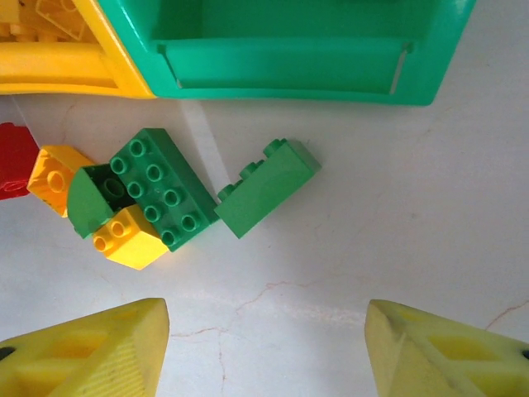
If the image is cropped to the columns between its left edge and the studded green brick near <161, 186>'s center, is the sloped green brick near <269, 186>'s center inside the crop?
no
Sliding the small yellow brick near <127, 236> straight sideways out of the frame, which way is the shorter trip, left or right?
left
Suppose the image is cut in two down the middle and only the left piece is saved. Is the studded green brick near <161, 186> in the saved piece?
yes
